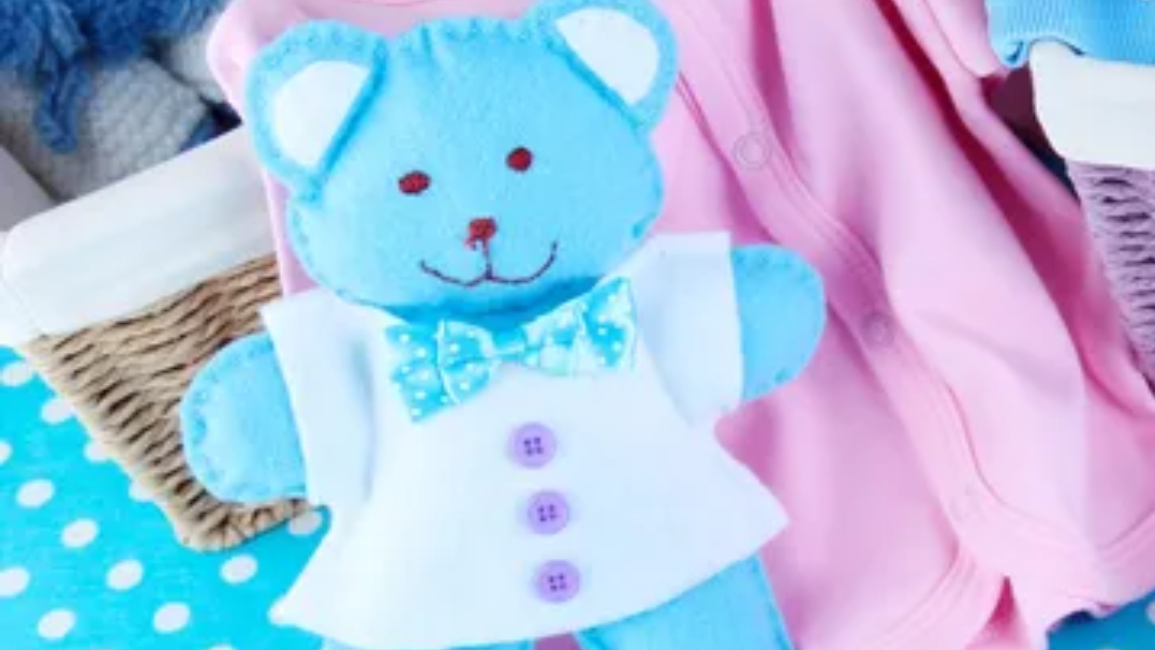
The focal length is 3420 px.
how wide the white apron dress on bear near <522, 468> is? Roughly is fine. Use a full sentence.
The width of the white apron dress on bear near <522, 468> is 12 centimetres.
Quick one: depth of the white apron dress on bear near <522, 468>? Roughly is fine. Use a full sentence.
The photo places the white apron dress on bear near <522, 468> at a depth of 94 centimetres.
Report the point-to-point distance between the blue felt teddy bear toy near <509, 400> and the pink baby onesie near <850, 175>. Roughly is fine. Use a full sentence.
The direct distance between the blue felt teddy bear toy near <509, 400> and the pink baby onesie near <850, 175> works out to 15 centimetres.
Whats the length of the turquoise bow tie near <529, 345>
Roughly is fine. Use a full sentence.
Lengthwise, the turquoise bow tie near <529, 345> comes in at around 7 centimetres.
